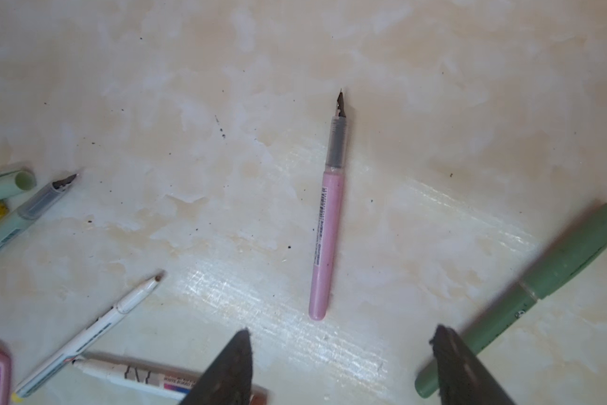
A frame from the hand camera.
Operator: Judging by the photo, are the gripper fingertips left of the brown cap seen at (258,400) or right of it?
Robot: Right
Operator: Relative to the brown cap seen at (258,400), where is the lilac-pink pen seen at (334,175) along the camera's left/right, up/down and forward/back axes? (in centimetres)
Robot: 4.7 cm right, 12.9 cm up, 1.6 cm back
